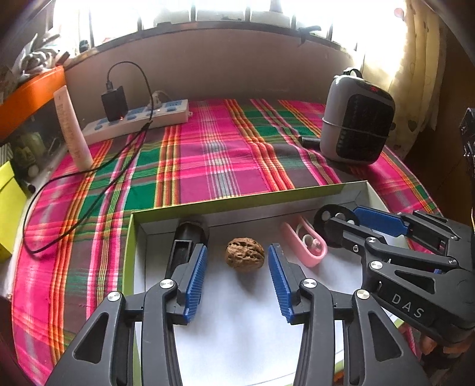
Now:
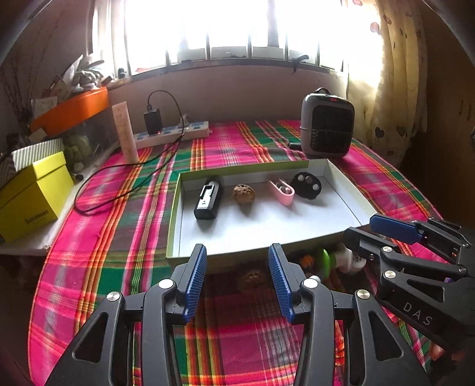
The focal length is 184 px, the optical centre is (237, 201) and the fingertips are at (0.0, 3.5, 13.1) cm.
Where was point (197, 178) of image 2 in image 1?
[164, 218]
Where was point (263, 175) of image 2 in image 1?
[272, 209]
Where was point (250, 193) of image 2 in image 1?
[257, 258]
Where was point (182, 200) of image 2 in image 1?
[143, 253]
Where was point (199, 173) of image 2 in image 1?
[165, 211]
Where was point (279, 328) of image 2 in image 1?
out of view
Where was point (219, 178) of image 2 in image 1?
[200, 218]
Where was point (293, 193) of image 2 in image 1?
[325, 252]
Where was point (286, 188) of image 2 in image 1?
[313, 241]
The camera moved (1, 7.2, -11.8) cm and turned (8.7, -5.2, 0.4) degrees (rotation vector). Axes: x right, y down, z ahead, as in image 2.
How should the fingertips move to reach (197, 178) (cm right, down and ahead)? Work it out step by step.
Same point in image 1: (164, 218)
Lens distortion: small
Corrected for the turn = (164, 218) rotated by (-8.7, 5.2, -0.4) degrees = (181, 246)
Parallax in y = 246 - 178 = 68 px
Pixels from centre = 246 - 201 = 45 px
Depth = (focal length · move down - pixels from centre · move ahead) / parallax = (184 · 7.2 - 45 · (-11.8)) / 68 = (1324.8 - (-531)) / 68 = 1855.8 / 68 = 27.3 cm
Right of the camera = (x - centre x) · depth / focal length = (197 - 237) · 27.3 / 184 = -5.9 cm
Down from the camera = (y - centre y) · depth / focal length = (178 - 201) · 27.3 / 184 = -3.4 cm
From the fingertips = (right, down, depth) - fingertips = (-5.9, -3.4, 27.3) - (0.0, 3.5, 13.1) = (-5.9, -6.9, 14.2) cm
Between the fingers? no
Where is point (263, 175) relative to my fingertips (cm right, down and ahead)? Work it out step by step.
Same point in image 1: (272, 209)
Lens distortion: small
Corrected for the turn = (272, 209) rotated by (-8.7, 5.2, -0.4) degrees = (291, 238)
Parallax in y = 238 - 175 = 63 px
Pixels from centre = 238 - 201 = 37 px
Depth = (focal length · move down - pixels from centre · move ahead) / parallax = (184 · 7.2 - 37 · (-11.8)) / 63 = (1324.8 - (-436.6)) / 63 = 1761.4 / 63 = 28.0 cm
Right of the camera = (x - centre x) · depth / focal length = (263 - 237) · 28.0 / 184 = 4.0 cm
Down from the camera = (y - centre y) · depth / focal length = (175 - 201) · 28.0 / 184 = -4.0 cm
From the fingertips = (right, down, depth) - fingertips = (4.0, -4.0, 28.0) - (0.0, 3.5, 13.1) = (4.0, -7.5, 14.9) cm
Between the fingers? no
